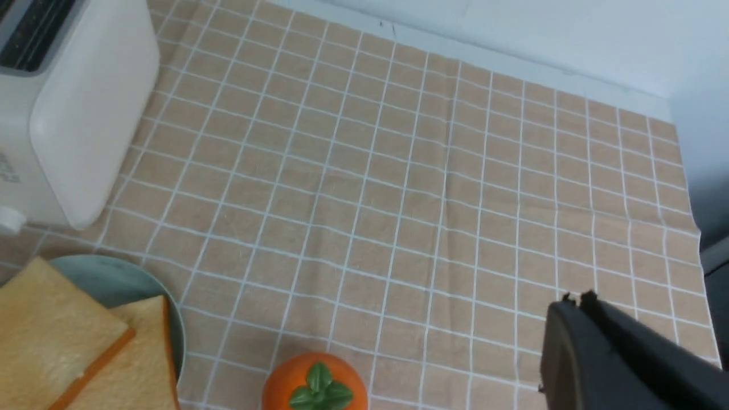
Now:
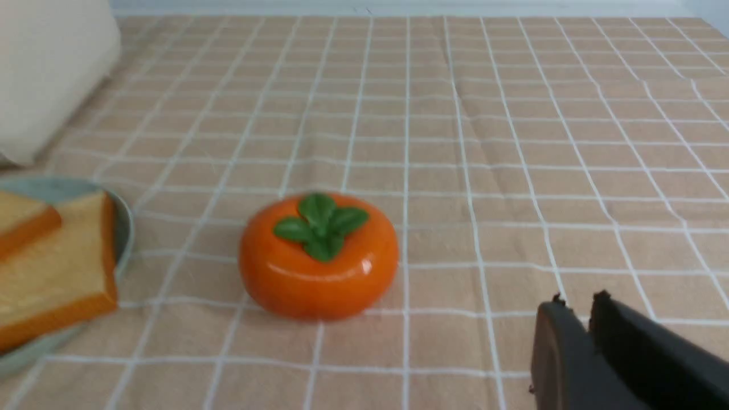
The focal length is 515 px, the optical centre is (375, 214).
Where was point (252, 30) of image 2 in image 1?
[280, 39]
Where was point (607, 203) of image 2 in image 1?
[519, 354]
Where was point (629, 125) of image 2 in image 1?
[563, 266]
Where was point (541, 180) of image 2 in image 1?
[481, 319]
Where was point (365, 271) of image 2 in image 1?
out of view
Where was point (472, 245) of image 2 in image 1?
[418, 380]
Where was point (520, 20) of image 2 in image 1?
[525, 88]
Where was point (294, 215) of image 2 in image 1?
[303, 385]
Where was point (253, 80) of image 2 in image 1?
[277, 129]
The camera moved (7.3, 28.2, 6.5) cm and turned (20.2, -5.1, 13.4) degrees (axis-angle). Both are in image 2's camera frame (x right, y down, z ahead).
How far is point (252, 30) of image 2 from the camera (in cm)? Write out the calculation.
Match in image 1: (280, 39)
Lens distortion: small
With the camera's turn undone = (280, 39) rotated by (-20.2, 5.1, -13.4) degrees = (315, 246)
Parallax in y = 246 - 30 = 216 px
Pixels from centre = 246 - 214 = 32 px
Depth = (focal length * move down - pixels from centre * move ahead) / parallax = (515 * 28.2 - 32 * 6.5) / 216 = (14523 - 208) / 216 = 14315 / 216 = 66.3 cm
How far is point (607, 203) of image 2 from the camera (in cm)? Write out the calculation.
Match in image 1: (519, 354)
Lens distortion: small
With the camera's turn undone = (519, 354) rotated by (-20.2, 5.1, -13.4) degrees = (659, 533)
Parallax in y = 533 - 203 = 330 px
Pixels from centre = 533 - 214 = 319 px
Depth = (focal length * move down - pixels from centre * move ahead) / parallax = (515 * 28.2 - 319 * 6.5) / 330 = (14523 - 2073.5) / 330 = 12449.5 / 330 = 37.7 cm
